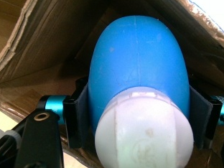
**Question:** ok so the surface at [87, 29] and the surface at [0, 82], which one is further away from the camera in this shot
(A) the surface at [0, 82] (B) the surface at [87, 29]
**Answer:** B

**Question:** How far into the scene is the surface at [170, 13], counting from the camera?
(A) 8.5 centimetres (B) 3.2 centimetres (C) 5.3 centimetres (D) 2.0 centimetres
**Answer:** A

**Question:** Measure the straight-line distance from the surface at [170, 13] to the surface at [16, 81].
(A) 21.0 centimetres (B) 10.3 centimetres
**Answer:** B

